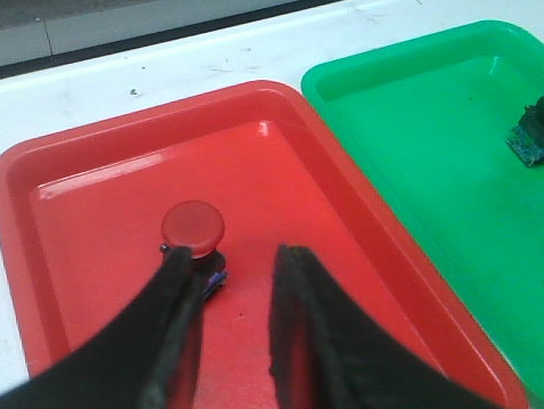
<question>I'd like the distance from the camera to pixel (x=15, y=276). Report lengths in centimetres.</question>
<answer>35.6cm</answer>
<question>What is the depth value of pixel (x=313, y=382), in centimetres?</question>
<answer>8.5cm</answer>
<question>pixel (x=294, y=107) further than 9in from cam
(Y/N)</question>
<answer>Y</answer>
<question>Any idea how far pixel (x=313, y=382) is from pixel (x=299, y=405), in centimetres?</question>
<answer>1.0cm</answer>
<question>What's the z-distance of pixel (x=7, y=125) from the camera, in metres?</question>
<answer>0.469m</answer>
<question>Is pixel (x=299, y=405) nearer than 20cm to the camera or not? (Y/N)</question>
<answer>Y</answer>
